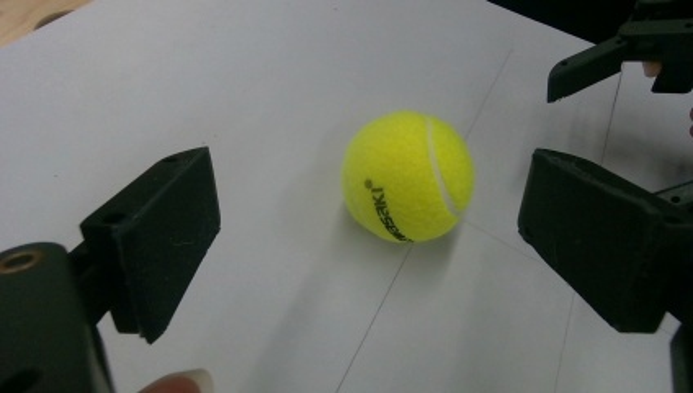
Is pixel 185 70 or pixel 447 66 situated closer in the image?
pixel 185 70

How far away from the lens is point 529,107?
0.277 metres

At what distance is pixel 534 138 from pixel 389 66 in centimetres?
12.2

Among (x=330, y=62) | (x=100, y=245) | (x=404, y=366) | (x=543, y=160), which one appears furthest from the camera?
(x=330, y=62)

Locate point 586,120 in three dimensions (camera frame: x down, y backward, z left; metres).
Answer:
(-0.060, -0.278, -0.191)

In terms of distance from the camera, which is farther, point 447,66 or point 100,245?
point 447,66

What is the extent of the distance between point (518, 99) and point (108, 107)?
0.965 ft

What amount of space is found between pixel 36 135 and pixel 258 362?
0.185 meters

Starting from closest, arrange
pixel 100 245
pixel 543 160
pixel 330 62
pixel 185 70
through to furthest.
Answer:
pixel 100 245 < pixel 543 160 < pixel 185 70 < pixel 330 62

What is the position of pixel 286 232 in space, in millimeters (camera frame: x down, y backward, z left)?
(20, -193, 32)

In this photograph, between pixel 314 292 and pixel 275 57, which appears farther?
pixel 275 57

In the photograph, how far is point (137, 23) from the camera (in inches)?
10.43

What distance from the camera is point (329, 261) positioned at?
0.617 feet

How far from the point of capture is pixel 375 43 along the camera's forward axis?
292mm

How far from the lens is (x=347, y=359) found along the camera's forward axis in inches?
6.46

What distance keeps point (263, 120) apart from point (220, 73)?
5.3 cm

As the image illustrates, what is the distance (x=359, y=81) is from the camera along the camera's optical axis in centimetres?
26.5

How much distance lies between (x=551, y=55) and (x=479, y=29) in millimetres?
69

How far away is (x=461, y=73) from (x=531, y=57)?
7.9 cm

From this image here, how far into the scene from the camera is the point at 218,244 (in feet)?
0.605

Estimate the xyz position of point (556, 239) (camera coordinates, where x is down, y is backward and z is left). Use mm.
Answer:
(10, -83, -50)

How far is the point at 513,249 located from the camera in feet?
0.682

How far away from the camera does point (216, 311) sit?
16.7 centimetres
